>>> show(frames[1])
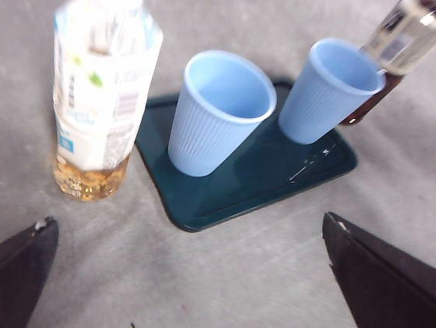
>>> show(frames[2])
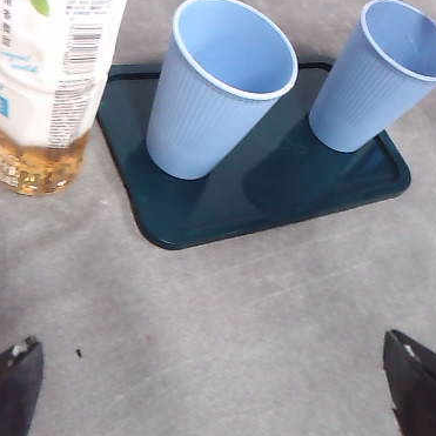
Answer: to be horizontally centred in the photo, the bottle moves right.
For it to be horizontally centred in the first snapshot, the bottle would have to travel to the right.
